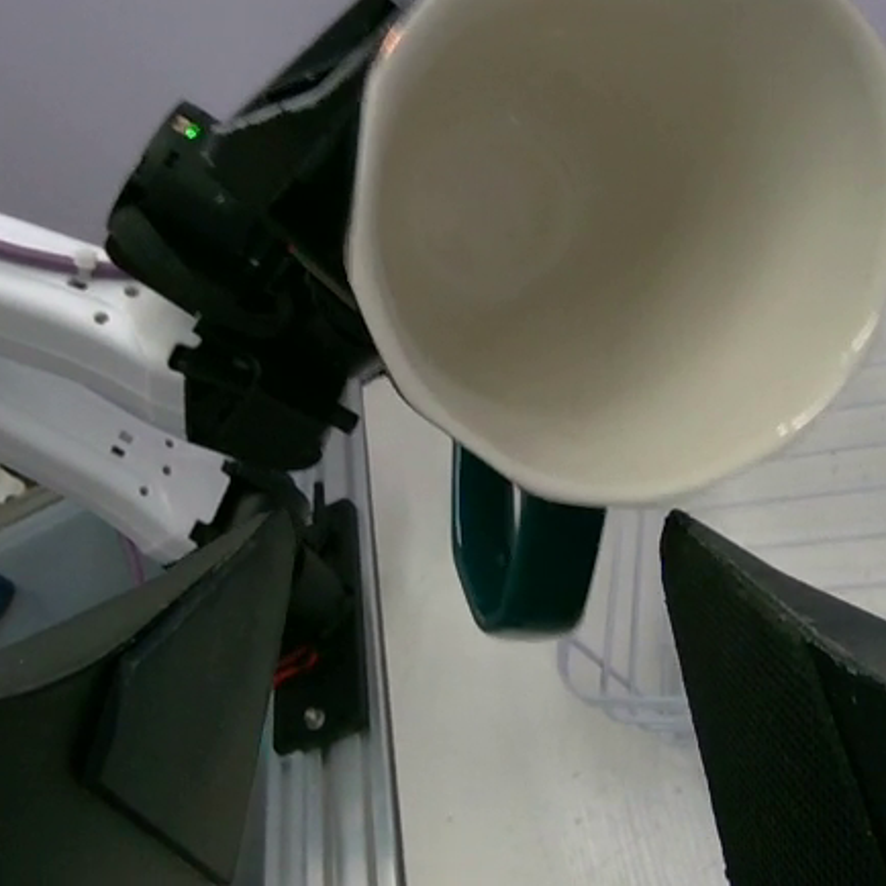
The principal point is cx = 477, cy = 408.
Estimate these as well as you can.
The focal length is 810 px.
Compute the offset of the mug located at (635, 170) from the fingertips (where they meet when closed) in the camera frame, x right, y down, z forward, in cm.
(3.2, -6.4, 0.7)
